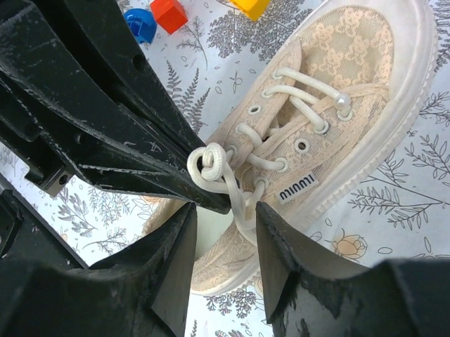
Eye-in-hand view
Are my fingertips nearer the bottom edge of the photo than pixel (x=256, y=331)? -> No.
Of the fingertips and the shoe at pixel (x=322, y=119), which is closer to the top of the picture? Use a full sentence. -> The shoe at pixel (x=322, y=119) is closer to the top edge than the fingertips.
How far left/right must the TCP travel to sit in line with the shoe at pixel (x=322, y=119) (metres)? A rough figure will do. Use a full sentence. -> To line the gripper up with the shoe at pixel (x=322, y=119), it needs to move 0.05 metres right.
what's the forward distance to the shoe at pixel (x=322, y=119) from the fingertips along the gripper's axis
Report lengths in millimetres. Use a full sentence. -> The approach depth from the fingertips to the shoe at pixel (x=322, y=119) is about 51 millimetres.
